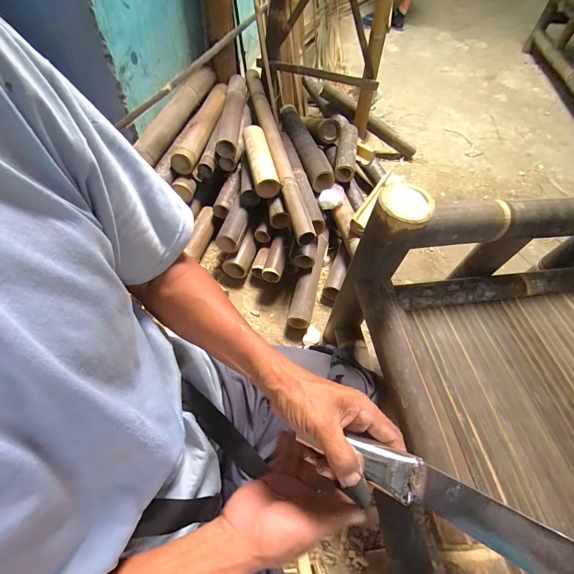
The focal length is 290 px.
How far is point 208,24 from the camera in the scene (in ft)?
3.459

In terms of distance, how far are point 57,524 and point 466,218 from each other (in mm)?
548

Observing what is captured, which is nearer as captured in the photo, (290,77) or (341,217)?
(341,217)

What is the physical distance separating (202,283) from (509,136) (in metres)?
1.744

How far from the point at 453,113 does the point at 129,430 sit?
1.881m

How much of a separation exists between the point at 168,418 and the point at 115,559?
0.377 feet

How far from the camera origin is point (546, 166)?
1.320 metres

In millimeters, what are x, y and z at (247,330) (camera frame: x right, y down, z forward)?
(-45, 49, 330)

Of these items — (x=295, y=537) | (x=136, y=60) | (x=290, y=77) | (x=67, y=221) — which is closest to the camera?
(x=67, y=221)

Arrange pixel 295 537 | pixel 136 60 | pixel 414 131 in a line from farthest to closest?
pixel 414 131
pixel 136 60
pixel 295 537

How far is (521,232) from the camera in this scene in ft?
1.527

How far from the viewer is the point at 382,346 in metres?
0.455

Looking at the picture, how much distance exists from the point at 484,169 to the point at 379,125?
50.3cm

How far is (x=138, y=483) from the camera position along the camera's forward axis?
0.263 meters

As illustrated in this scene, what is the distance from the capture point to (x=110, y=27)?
664 mm

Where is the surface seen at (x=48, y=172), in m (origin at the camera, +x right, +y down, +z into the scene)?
(-0.146, -0.070, 0.178)

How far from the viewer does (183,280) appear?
0.348 m

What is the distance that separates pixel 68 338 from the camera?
0.603 feet

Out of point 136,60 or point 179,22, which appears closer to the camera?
point 136,60

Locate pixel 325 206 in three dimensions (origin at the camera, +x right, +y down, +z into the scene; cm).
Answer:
(12.0, -24.8, 90.0)

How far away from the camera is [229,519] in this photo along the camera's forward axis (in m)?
0.295

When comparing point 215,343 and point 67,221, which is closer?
point 67,221

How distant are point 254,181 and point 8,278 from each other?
72.5cm
